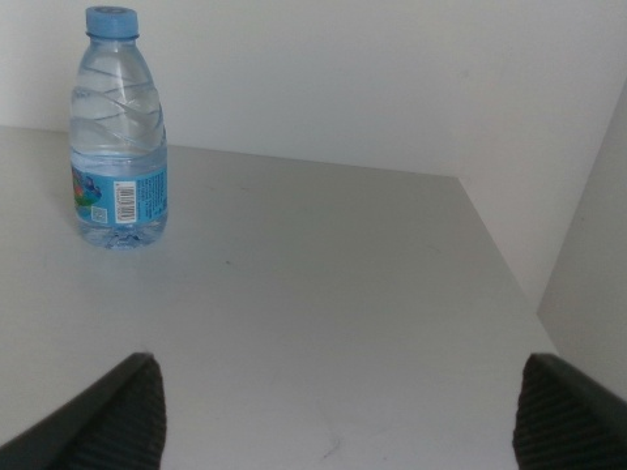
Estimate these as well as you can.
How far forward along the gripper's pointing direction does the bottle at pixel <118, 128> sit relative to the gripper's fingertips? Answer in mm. 301
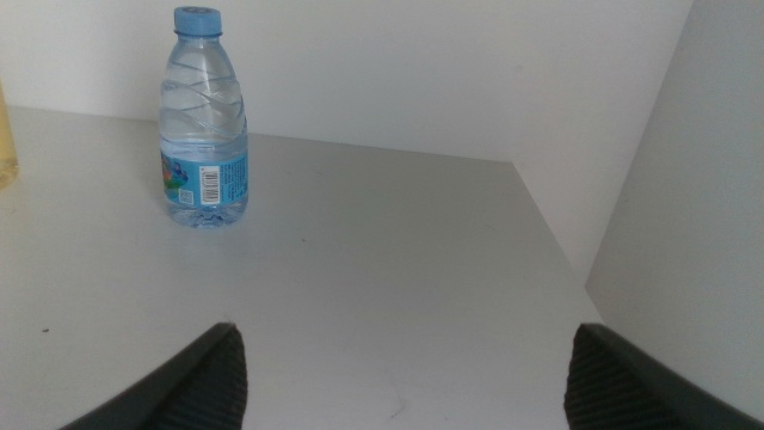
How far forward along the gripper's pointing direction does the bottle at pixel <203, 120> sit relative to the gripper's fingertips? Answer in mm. 302
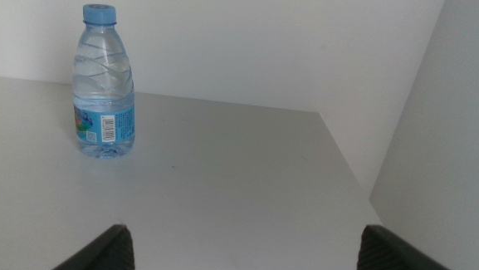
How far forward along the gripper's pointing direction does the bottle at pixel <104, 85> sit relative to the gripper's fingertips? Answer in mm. 303
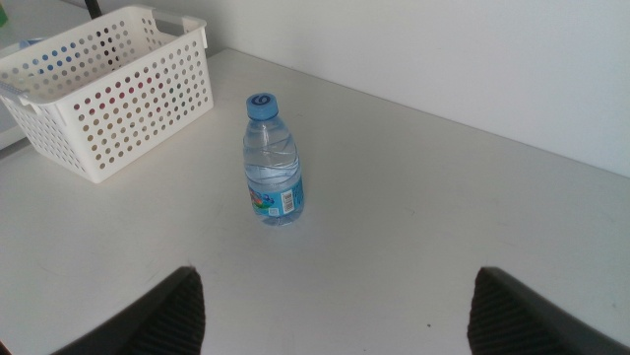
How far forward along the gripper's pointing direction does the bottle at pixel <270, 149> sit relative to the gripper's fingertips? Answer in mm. 349
